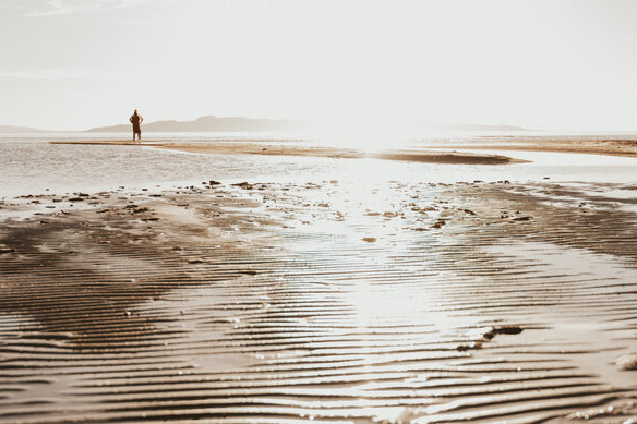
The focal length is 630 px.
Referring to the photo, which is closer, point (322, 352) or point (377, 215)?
point (322, 352)

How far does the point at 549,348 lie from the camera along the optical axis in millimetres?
5850

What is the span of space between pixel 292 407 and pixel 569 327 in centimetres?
336

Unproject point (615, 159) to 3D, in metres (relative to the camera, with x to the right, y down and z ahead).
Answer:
(18.90, -3.33, 39.14)

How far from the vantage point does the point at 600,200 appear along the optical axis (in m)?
17.7

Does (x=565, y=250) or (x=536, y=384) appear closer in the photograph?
(x=536, y=384)

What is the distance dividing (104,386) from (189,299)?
2.81 metres

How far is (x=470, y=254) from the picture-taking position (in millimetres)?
10423

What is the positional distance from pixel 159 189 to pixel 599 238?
14811 millimetres

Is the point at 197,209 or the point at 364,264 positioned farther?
the point at 197,209

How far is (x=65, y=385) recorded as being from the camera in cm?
527

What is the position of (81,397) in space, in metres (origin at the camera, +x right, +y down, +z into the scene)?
(-1.87, 1.47, 5.01)

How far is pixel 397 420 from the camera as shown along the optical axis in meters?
4.49

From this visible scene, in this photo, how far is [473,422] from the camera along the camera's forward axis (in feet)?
14.5

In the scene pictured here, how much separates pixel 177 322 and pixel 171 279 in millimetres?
2116

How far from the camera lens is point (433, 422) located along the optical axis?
4.43m

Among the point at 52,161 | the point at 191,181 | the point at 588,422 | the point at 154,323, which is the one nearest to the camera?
the point at 588,422

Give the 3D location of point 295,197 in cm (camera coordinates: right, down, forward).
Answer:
(-72, -44, 1949)

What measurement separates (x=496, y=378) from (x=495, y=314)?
1999 mm

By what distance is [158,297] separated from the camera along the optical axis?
8132mm

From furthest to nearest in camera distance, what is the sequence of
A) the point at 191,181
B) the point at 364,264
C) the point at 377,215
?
the point at 191,181 → the point at 377,215 → the point at 364,264

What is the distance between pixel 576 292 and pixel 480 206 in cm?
890

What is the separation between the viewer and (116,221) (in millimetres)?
14137
